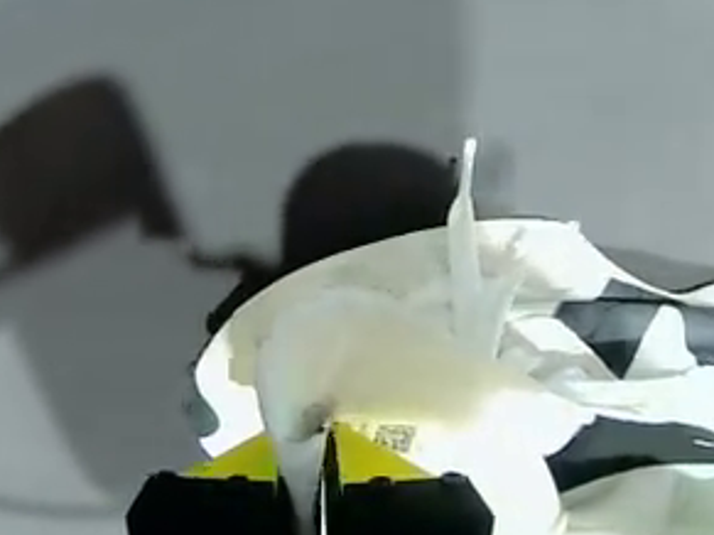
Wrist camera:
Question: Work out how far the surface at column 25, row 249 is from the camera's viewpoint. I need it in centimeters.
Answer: That's 19.6 centimeters.

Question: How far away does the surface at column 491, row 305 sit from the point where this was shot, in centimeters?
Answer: Maybe 16.7 centimeters.

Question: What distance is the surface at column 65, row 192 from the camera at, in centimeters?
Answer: Estimated at 19.2 centimeters.

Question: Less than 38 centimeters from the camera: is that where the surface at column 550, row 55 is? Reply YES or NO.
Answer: YES

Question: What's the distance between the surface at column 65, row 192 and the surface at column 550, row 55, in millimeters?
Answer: Around 205 millimeters, point to point.

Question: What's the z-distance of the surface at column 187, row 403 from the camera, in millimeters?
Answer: Around 206 millimeters.

